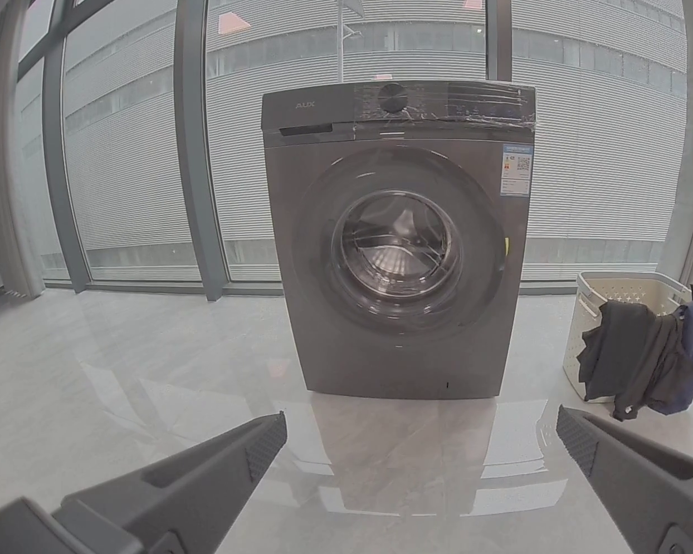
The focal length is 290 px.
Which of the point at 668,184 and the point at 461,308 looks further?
the point at 668,184

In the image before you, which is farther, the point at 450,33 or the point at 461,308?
the point at 450,33

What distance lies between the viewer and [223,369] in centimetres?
103.6

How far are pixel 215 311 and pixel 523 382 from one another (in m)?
1.42

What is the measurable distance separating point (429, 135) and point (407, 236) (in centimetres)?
21.6

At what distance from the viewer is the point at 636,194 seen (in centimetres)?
100.0

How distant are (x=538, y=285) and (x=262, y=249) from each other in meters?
1.48

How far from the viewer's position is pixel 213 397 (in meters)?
0.91

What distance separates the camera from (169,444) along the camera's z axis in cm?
73.0

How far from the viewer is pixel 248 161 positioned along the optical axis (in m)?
1.41

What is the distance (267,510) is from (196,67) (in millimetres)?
1808

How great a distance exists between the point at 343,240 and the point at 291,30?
1188mm

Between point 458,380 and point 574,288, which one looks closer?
point 458,380

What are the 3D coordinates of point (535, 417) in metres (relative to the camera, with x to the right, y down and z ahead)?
(0.507, 0.404, 0.647)

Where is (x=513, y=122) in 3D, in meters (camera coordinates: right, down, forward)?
(0.309, -0.305, 0.454)

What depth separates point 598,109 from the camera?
36.07 inches

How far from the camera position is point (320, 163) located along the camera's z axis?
0.60 meters

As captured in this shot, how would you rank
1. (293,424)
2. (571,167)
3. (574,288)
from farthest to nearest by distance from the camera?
(574,288)
(571,167)
(293,424)

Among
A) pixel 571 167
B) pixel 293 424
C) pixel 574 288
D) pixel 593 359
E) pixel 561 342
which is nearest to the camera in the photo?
pixel 593 359

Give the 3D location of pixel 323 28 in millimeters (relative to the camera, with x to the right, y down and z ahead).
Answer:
(-161, -1116, 1082)

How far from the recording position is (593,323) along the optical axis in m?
0.58

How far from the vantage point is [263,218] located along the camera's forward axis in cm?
151.3

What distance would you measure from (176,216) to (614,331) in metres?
2.04
